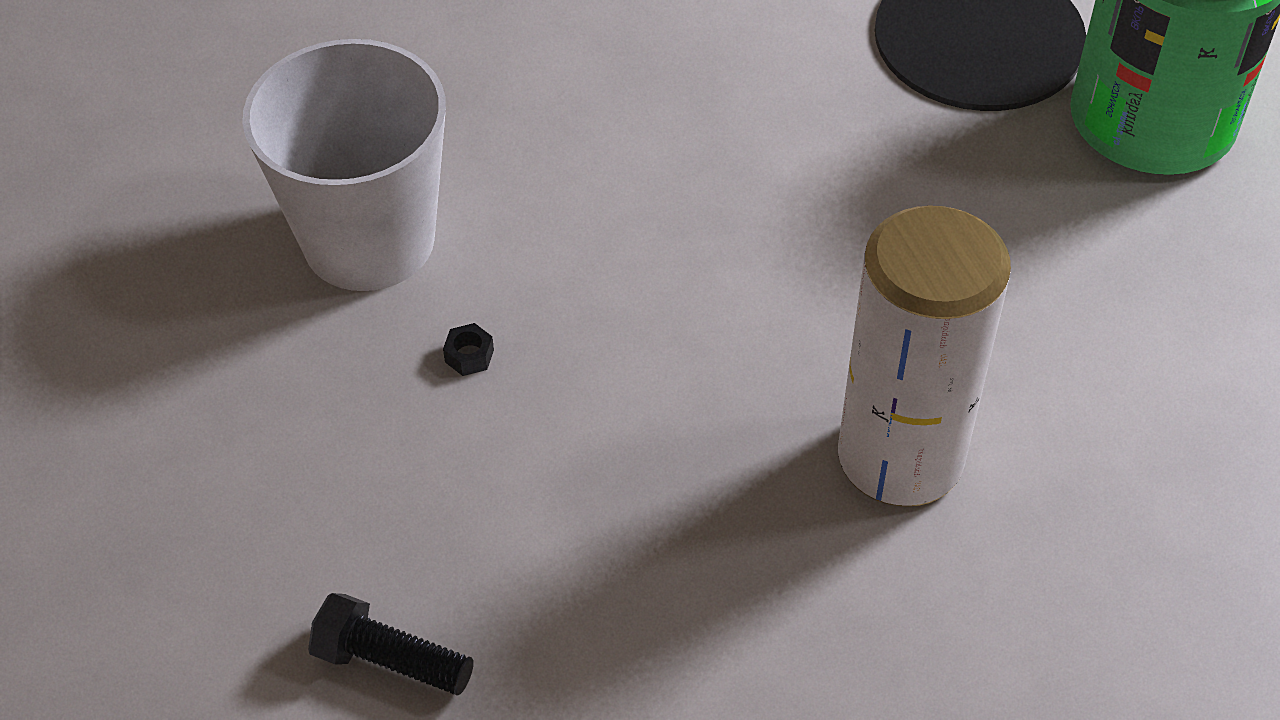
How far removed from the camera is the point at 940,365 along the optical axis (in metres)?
0.689

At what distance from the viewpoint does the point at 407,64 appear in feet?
2.669

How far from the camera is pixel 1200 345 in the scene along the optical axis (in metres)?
0.821

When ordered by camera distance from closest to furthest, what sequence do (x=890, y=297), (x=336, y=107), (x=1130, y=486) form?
(x=890, y=297) < (x=1130, y=486) < (x=336, y=107)

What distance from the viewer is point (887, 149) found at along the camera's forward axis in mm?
892

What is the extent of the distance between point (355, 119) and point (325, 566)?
8.32 inches

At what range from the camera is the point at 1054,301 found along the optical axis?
83.6cm

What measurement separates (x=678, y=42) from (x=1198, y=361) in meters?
0.301

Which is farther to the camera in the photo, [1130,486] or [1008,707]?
[1130,486]

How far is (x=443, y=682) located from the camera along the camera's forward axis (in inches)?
27.89

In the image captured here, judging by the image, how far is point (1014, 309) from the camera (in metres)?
0.833

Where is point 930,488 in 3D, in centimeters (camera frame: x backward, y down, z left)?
(-75.8, 5.2, -11.8)

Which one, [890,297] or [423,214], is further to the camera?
[423,214]

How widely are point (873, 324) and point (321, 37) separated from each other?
1.254 feet

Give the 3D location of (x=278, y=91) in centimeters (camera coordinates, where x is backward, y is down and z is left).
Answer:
(-81.3, -11.7, 15.7)

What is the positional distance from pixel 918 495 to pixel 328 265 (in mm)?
278

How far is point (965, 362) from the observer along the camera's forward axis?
27.25 inches

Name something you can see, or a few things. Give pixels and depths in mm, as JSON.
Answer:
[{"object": "nut", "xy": [467, 339], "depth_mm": 820}, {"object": "bolt", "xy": [383, 645], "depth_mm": 714}]
